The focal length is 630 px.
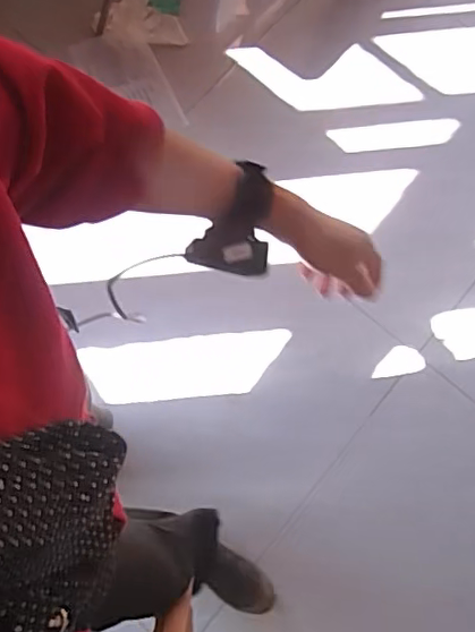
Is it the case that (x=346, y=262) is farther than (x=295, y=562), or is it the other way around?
(x=295, y=562)

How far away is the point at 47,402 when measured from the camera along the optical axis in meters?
0.29

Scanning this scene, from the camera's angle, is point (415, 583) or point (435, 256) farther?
point (435, 256)

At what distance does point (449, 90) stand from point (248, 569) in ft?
4.04

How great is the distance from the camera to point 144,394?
4.619 ft

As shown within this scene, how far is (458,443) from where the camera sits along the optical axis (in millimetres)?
1408

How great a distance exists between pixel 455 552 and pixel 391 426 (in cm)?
25.9

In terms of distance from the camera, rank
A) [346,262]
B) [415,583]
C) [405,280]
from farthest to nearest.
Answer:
[405,280] > [415,583] > [346,262]

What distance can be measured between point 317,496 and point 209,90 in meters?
1.03

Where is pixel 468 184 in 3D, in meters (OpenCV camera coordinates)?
(0.557, -0.322, 1.544)

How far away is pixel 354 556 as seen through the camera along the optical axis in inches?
52.70

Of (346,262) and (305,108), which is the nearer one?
(346,262)

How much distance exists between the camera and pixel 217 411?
4.615ft

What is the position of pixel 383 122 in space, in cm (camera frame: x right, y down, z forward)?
(37.0, -49.1, 158.6)

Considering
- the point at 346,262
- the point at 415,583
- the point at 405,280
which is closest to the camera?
the point at 346,262

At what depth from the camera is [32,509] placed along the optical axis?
0.23 metres

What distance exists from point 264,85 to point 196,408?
2.770 ft

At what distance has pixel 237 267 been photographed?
0.53m

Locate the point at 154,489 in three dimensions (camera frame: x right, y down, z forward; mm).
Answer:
(-176, 361, 1358)

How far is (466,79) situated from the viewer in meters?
1.60

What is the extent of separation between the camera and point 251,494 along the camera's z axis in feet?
4.46

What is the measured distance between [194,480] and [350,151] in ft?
2.86

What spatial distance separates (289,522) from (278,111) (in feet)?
3.21
